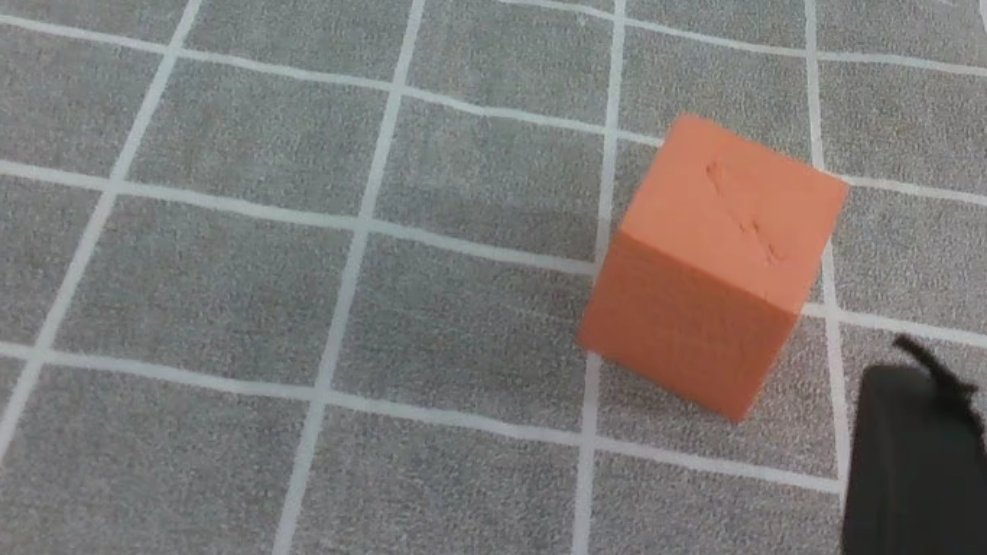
estimated width of the orange block (inches)	1.3
the orange block real-world length (inches)	1.9
